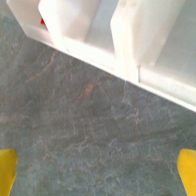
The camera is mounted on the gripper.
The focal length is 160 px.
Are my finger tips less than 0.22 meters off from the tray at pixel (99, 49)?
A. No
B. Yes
B
